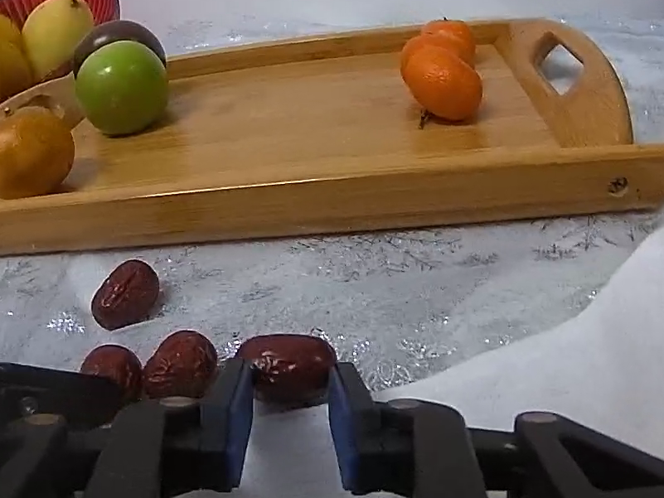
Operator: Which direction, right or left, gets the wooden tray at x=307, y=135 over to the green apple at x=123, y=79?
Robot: Left
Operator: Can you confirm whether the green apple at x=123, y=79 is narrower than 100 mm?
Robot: Yep
